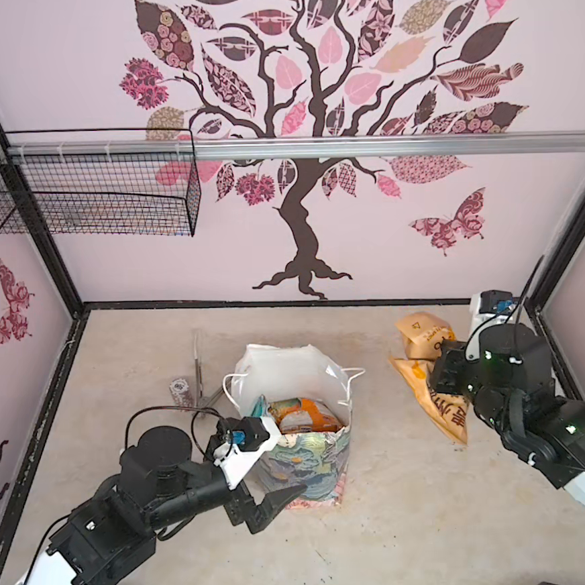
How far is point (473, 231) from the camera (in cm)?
114.3
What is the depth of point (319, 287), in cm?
124.8
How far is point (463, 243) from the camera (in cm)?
116.7
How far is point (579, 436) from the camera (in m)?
0.487
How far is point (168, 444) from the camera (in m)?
0.520
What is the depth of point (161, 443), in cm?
52.0
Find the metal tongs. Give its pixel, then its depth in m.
(197, 366), 1.095 m
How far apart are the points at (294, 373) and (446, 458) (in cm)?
35.2
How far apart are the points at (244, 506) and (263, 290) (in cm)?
75.3
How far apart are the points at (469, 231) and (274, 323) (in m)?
0.513
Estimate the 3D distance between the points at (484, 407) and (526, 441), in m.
0.076
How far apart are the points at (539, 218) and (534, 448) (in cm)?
81.8
